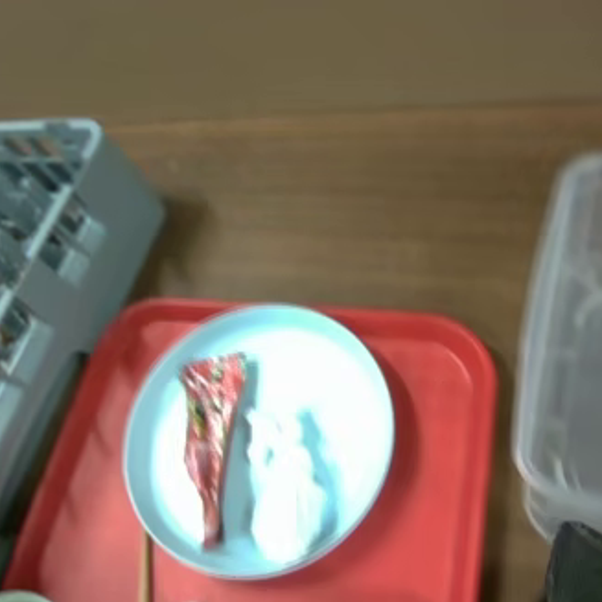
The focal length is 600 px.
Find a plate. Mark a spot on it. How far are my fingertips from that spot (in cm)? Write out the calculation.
Where the fingertips would meet: at (260, 549), depth ≈ 9.5 cm
Plate: at (313, 376), depth ≈ 40.6 cm
Ahead = object depth - fingertip depth = 40.6 - 9.5 = 31.1 cm
Right of the fingertips ≈ 3.6 cm
Down from the fingertips ≈ -0.3 cm
Distance = √(ahead² + right² + down²) = √(31.1² + 3.6² + (-0.3)²) = 31.3 cm
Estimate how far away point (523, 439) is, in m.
0.255
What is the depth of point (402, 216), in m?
0.460
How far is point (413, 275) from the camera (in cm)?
43.2
